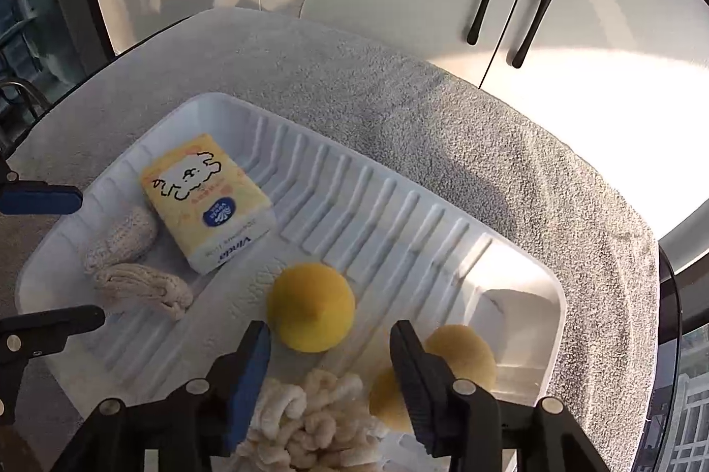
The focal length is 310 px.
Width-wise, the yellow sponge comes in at 0.040 metres.
